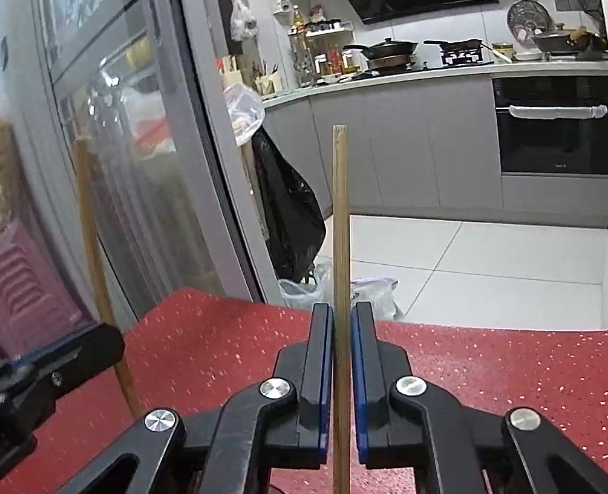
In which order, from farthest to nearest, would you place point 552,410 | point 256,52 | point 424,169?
point 256,52 > point 424,169 > point 552,410

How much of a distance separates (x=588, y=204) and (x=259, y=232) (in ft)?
5.155

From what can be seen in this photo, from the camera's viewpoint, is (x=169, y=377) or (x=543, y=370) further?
(x=169, y=377)

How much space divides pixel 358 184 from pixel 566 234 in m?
1.179

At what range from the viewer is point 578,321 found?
985 millimetres

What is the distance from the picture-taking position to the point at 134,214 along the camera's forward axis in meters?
0.750

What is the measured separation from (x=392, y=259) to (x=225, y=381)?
4.458ft

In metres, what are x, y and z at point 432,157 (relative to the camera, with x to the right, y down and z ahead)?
(0.641, -0.445, 1.745)

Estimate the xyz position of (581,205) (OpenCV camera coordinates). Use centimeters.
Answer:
(127.1, -17.4, 136.2)

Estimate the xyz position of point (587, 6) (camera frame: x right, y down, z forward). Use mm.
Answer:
(1444, -1236, 1194)

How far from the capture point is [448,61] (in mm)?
1639

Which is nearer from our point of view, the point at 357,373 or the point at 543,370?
the point at 357,373

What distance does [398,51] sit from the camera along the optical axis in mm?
1753

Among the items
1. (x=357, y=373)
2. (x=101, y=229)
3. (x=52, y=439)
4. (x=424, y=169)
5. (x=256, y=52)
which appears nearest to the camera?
(x=357, y=373)

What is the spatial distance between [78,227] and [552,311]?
156.8 cm

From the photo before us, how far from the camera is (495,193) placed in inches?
63.78

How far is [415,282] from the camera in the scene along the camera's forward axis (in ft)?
4.833

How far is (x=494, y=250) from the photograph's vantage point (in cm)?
150.7

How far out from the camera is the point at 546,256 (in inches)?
52.71

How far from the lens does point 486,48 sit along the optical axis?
154.7 centimetres

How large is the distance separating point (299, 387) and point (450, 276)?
4.864ft

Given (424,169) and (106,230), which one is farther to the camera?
(424,169)

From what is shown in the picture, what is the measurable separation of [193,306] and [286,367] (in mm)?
544
